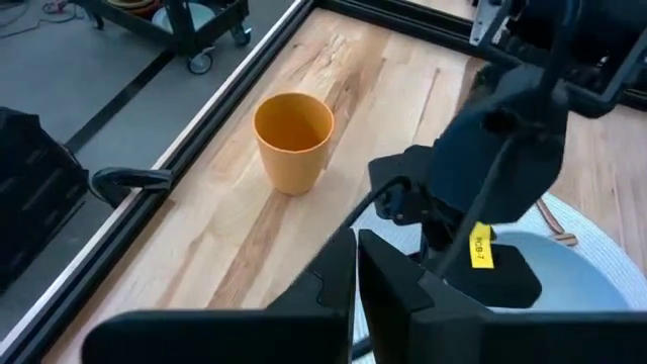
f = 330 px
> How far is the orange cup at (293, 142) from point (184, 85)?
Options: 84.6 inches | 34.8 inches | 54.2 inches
54.2 inches
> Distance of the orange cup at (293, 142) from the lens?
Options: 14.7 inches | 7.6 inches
14.7 inches
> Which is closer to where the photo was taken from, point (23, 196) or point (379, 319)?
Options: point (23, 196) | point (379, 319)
point (379, 319)
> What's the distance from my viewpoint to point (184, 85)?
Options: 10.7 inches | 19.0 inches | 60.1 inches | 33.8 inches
60.1 inches
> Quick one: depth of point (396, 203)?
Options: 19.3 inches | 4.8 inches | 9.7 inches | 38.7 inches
9.7 inches
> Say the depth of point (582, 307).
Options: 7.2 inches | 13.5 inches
13.5 inches
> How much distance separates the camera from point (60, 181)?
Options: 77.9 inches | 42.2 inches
42.2 inches
